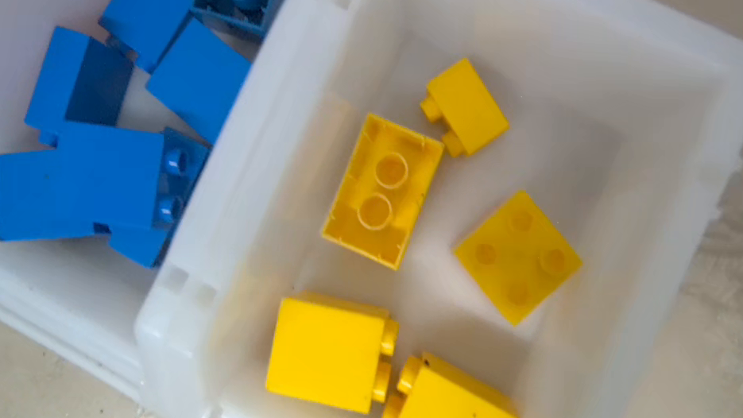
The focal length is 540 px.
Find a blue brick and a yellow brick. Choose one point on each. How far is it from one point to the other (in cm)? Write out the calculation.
Blue brick: at (200, 75), depth ≈ 20.3 cm
Yellow brick: at (518, 257), depth ≈ 18.5 cm
Gap across the image ≈ 13.2 cm
Depth gap = 20.3 - 18.5 = 1.8 cm
Distance = sqrt(gap across the image^2 + depth gap^2) = sqrt(13.2^2 + 1.8^2) = 13.3 cm
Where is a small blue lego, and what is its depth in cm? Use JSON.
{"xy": [152, 1], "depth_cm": 22.4}
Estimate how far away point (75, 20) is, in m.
0.218
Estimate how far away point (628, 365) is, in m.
0.142
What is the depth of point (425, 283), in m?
0.223
